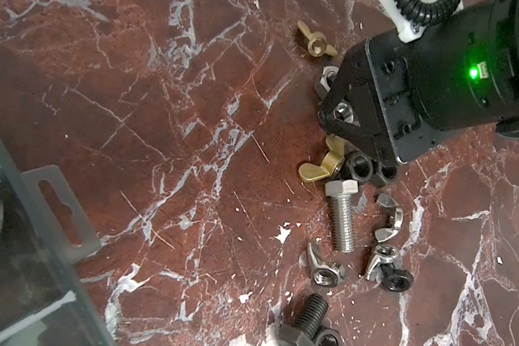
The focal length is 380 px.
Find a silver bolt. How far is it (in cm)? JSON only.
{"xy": [338, 188], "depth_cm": 27.5}
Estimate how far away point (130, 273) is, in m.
0.221
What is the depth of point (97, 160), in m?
0.222
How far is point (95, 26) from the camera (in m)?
0.233
